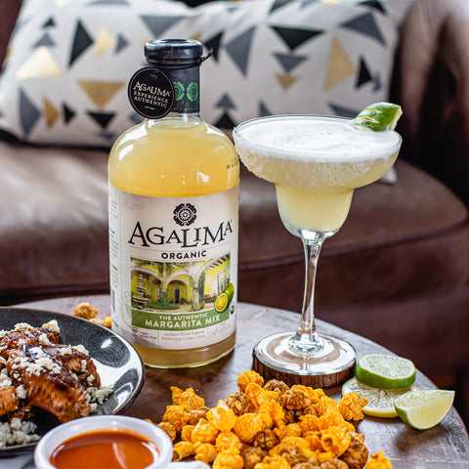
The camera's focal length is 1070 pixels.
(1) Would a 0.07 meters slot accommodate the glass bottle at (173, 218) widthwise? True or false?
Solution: False.
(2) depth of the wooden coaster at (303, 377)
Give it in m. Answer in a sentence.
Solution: The depth is 0.802 meters.
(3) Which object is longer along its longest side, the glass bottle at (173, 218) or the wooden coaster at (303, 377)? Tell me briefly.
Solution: The glass bottle.
